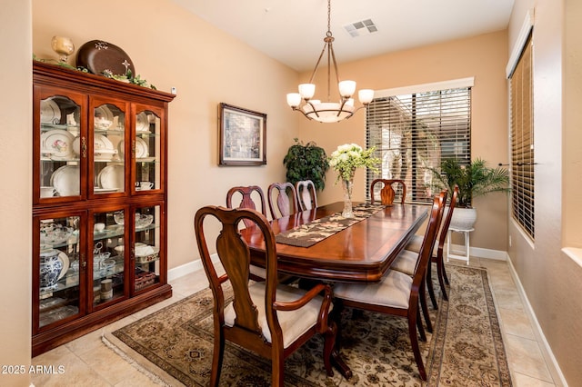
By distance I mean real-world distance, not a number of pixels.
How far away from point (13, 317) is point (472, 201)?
4775 mm

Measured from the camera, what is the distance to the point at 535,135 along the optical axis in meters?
2.36

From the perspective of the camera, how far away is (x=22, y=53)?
59.6 inches

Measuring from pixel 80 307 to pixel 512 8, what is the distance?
5.15 metres

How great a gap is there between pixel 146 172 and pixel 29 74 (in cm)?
123

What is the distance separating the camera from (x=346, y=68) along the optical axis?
5.01 m

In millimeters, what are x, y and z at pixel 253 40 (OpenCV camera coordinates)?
(-536, -2175, 4195)

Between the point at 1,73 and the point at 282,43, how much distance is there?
3.52m

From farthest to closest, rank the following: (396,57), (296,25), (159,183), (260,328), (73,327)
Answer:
(396,57), (296,25), (159,183), (73,327), (260,328)

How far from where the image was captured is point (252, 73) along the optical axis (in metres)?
4.41

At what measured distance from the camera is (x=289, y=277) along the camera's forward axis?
99.4 inches

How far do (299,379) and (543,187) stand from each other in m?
2.08

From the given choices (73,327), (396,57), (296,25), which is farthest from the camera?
(396,57)

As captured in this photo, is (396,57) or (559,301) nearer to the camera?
(559,301)

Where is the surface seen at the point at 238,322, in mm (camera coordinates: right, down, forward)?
(-261, 642, 1476)

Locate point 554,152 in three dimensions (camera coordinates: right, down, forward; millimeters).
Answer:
(1627, -256, 1826)

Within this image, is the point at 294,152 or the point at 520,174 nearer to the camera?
the point at 520,174

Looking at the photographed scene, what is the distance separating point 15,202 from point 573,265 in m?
2.87

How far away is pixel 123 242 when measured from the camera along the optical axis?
98.3 inches

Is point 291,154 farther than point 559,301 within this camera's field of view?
Yes

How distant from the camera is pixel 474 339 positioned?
6.91 ft

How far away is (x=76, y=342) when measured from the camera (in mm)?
2102

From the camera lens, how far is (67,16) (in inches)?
95.8
